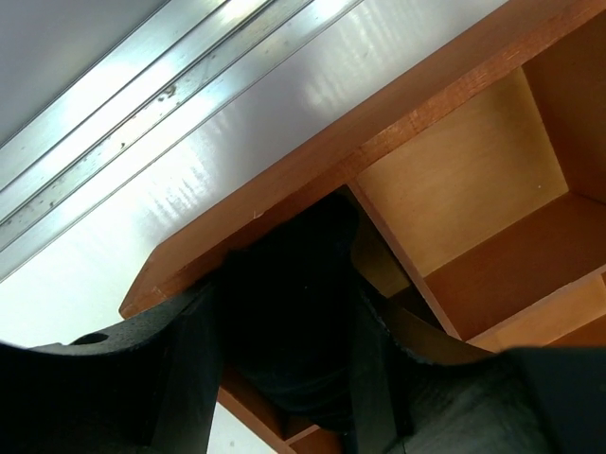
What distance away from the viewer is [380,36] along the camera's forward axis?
0.465ft

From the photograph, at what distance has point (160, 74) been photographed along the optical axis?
0.148 m

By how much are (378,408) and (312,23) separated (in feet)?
0.449

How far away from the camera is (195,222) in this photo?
16.1 cm

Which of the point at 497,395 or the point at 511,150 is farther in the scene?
the point at 511,150

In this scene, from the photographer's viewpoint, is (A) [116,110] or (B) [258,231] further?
(A) [116,110]

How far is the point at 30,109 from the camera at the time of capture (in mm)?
149

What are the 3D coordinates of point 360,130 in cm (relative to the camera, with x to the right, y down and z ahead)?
(1.9, -3.2, 12.1)

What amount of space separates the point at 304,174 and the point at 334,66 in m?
0.054

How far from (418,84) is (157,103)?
10.3cm

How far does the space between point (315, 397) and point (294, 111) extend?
114 millimetres

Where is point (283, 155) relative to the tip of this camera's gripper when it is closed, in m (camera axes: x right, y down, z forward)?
(-0.002, -0.049, 0.008)

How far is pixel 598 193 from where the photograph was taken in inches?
6.11

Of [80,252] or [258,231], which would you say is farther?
[80,252]

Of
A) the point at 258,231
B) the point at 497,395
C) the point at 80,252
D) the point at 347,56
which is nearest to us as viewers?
the point at 497,395

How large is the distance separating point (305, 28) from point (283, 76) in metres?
0.021

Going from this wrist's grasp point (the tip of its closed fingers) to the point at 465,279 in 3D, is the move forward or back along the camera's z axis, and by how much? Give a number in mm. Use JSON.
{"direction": "forward", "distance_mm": 21}

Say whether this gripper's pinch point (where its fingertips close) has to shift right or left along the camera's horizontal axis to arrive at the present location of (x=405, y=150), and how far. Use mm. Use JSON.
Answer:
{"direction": "right", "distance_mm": 50}

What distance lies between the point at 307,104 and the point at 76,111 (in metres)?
0.095

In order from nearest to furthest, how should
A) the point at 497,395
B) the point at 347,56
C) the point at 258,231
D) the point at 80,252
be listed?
the point at 497,395
the point at 258,231
the point at 347,56
the point at 80,252

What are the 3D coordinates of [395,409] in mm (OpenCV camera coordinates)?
(17, 32, 65)

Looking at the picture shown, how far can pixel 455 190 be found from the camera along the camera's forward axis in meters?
0.166

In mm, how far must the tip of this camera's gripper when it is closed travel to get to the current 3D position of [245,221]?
39

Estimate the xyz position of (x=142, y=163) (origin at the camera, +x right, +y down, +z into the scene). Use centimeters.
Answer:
(-6.8, -2.8, 15.8)

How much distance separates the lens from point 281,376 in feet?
0.448

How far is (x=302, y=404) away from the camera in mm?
146

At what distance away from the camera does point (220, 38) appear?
0.146 m
